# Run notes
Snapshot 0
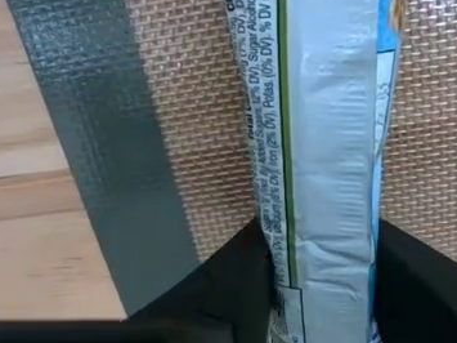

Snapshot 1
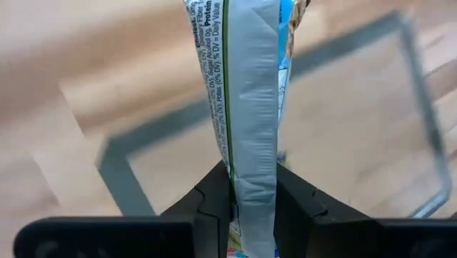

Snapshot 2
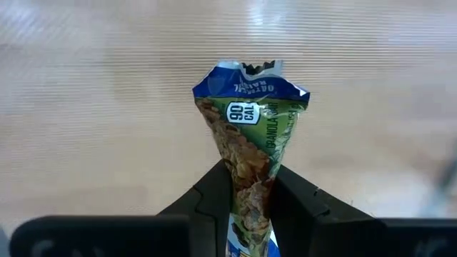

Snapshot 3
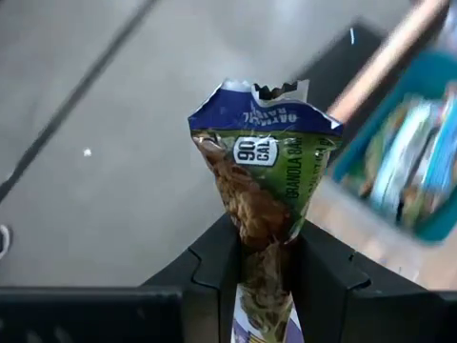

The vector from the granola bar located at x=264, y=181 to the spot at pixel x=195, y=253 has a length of 25mm.
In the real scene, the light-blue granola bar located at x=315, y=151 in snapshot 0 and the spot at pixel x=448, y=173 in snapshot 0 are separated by 63mm, point to point.
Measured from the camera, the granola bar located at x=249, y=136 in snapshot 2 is 79mm away.
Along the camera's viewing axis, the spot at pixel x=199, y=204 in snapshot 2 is 63mm out.
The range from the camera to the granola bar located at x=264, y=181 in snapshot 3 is 79mm.
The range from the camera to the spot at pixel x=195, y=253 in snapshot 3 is 72mm.
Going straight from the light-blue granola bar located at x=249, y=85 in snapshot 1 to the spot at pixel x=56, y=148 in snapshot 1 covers 217mm.
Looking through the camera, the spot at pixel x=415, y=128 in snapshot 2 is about 198mm away.
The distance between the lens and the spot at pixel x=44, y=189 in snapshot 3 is 1526mm.
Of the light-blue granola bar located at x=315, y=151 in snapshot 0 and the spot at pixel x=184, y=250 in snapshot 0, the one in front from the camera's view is the light-blue granola bar located at x=315, y=151 in snapshot 0.
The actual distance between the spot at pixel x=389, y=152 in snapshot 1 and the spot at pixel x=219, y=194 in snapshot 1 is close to 346mm.
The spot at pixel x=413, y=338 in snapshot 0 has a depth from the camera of 71mm.
